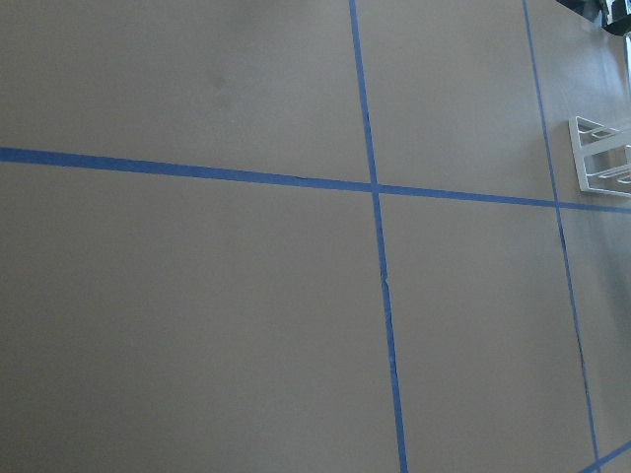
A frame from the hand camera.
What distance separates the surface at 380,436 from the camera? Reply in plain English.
Along the camera's viewing axis, the surface at 380,436 is 45.5 centimeters out.
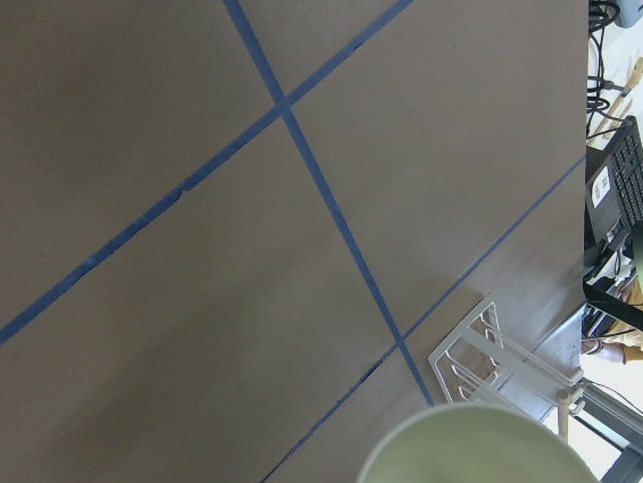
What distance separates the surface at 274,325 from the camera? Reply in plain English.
Along the camera's viewing axis, the surface at 274,325 is 52.7 centimeters out.
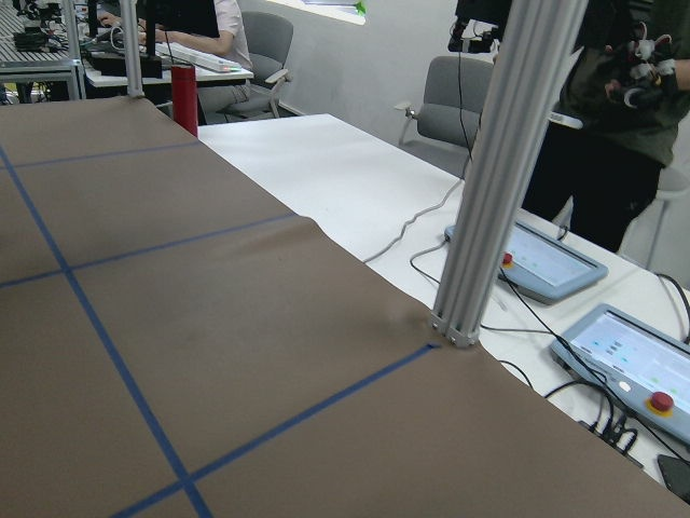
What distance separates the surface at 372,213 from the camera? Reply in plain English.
Along the camera's viewing axis, the surface at 372,213 is 122.3 centimeters out.
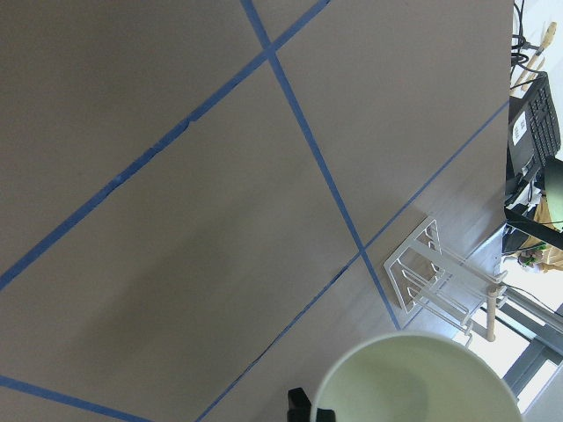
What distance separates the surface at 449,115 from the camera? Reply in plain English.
Along the camera's viewing axis, the surface at 449,115 is 65.0 centimeters out.
